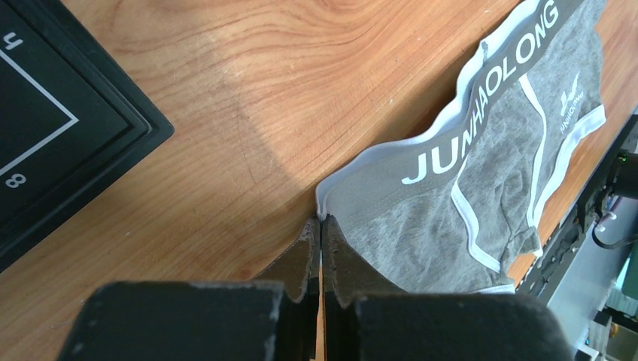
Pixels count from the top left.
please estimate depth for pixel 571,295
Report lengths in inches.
20.8

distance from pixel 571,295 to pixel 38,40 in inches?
27.1

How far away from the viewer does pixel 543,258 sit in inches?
15.6

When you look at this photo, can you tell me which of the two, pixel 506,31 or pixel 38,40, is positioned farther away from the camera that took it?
pixel 506,31

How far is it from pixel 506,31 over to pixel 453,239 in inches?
5.4

